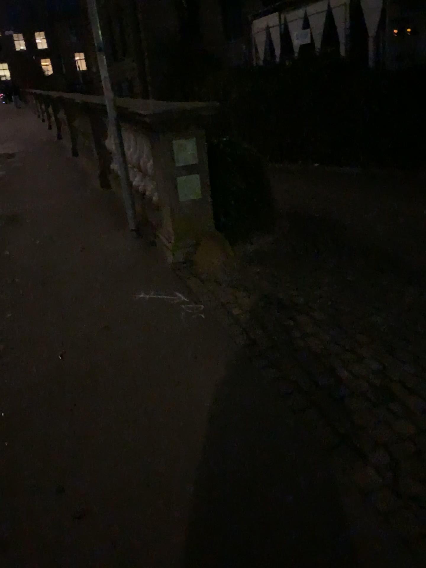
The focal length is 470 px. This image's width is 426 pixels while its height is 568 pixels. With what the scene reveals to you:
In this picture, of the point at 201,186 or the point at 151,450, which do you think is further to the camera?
the point at 201,186

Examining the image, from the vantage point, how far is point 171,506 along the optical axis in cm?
156

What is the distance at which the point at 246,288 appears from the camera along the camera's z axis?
308 cm

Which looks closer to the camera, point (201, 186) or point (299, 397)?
point (299, 397)

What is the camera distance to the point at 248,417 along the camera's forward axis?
193 centimetres

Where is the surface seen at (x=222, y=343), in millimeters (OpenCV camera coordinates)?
(52, 345, 2455)

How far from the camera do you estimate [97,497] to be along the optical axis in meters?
1.63

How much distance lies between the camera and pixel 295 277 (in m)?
3.30

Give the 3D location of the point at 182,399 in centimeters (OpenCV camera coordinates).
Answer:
(-13, 53, 206)

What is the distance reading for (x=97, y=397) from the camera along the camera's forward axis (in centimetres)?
214

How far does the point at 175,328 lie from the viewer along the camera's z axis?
2.63 meters

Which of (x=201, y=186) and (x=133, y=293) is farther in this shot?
(x=201, y=186)

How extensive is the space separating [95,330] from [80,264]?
44.2 inches

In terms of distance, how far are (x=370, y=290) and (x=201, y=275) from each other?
113 centimetres

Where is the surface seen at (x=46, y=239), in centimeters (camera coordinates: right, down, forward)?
(-153, -35, 436)

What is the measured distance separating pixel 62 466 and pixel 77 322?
3.78 ft

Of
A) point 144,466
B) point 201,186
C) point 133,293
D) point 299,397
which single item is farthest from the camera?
point 201,186

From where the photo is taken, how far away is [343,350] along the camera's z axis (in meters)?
2.35

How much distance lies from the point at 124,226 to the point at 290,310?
2.17 meters

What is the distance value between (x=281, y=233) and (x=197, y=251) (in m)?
1.33

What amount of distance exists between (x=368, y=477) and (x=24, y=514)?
118 centimetres

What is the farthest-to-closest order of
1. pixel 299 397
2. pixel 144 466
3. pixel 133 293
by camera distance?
pixel 133 293 → pixel 299 397 → pixel 144 466

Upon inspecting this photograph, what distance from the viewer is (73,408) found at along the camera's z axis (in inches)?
82.0
